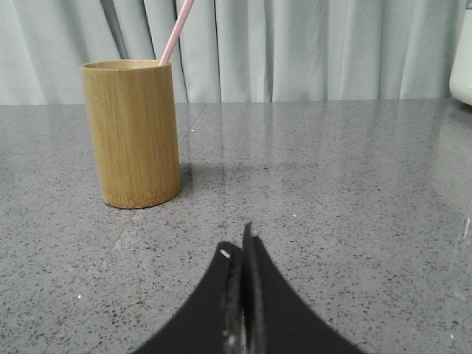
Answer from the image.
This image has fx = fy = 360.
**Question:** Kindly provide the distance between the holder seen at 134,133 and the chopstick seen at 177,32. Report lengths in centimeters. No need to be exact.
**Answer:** Straight line: 10 cm.

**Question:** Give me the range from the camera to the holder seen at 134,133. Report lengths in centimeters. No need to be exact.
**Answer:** Its depth is about 32 cm.

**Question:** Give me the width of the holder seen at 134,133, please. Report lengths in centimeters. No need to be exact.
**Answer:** My estimate is 8 cm.

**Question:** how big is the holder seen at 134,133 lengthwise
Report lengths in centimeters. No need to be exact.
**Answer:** Around 15 cm, longest side.

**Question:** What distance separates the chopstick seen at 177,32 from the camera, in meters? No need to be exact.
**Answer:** The chopstick seen at 177,32 sits about 0.33 m away.

